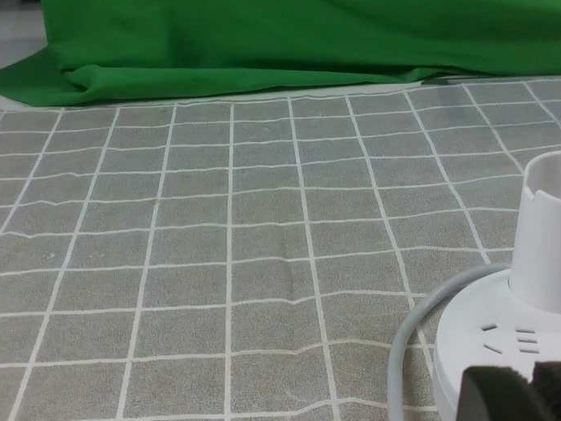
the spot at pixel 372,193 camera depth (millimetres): 473
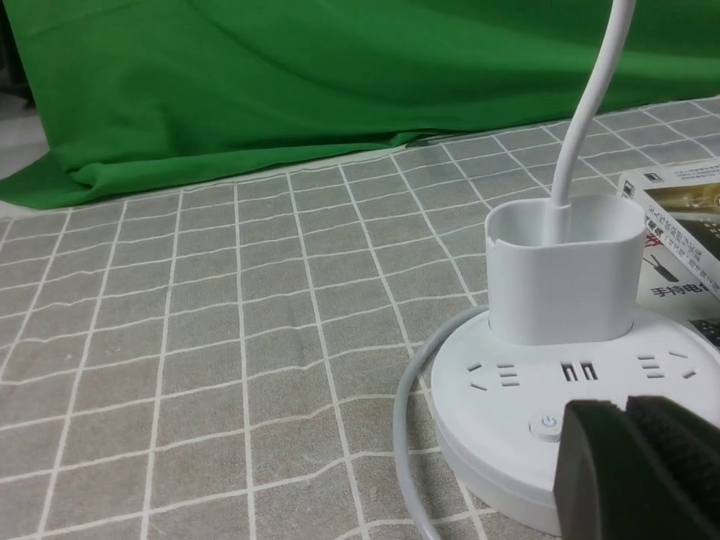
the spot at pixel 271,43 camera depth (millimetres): 579
